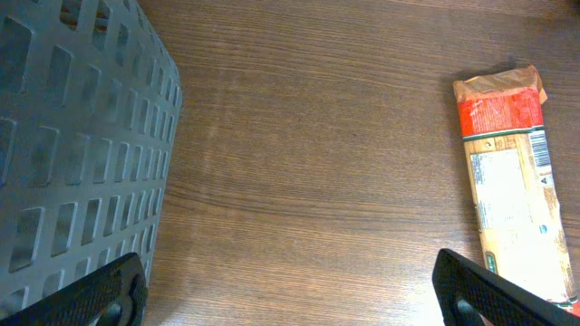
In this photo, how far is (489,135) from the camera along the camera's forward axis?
1.023 ft

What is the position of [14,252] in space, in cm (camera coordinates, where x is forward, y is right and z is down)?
(13.9, -13.2, 4.2)

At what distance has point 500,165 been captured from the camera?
1.007 ft

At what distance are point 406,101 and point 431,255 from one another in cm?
18.2

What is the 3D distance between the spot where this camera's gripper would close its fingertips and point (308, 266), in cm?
25.8

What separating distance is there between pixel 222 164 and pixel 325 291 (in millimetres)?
189

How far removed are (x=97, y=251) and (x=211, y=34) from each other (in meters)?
0.266

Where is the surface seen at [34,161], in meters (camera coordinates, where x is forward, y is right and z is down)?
(0.141, -0.125, -0.001)

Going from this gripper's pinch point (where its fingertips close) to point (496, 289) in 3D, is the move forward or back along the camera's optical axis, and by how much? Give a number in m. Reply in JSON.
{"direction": "back", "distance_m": 0.025}

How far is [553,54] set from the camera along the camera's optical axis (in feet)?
1.151

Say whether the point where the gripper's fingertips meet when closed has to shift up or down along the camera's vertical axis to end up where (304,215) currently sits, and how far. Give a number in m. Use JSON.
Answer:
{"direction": "down", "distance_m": 0.026}

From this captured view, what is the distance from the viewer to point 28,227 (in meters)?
0.144

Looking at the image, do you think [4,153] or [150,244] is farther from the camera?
[150,244]

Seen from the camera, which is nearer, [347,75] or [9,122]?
[9,122]

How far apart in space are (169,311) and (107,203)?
0.186 meters

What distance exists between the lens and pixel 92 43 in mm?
172

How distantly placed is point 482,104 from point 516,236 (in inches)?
5.65

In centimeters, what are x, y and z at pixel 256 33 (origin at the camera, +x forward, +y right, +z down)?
(35.4, -4.3, -15.7)

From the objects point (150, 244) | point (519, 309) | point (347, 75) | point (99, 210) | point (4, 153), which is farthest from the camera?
point (347, 75)

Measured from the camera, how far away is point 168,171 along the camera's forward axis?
1.128 ft

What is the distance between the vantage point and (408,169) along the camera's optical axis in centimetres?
34.4

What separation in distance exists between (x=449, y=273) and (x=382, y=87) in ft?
0.976

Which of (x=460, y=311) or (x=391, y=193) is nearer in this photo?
(x=460, y=311)

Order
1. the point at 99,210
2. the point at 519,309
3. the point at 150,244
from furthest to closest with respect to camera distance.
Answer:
the point at 150,244
the point at 99,210
the point at 519,309

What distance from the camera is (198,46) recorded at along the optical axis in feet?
1.158

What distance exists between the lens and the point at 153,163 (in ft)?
0.966

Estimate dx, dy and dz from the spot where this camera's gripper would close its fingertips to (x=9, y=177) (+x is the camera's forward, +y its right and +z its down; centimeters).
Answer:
(3.4, -12.4, -2.8)
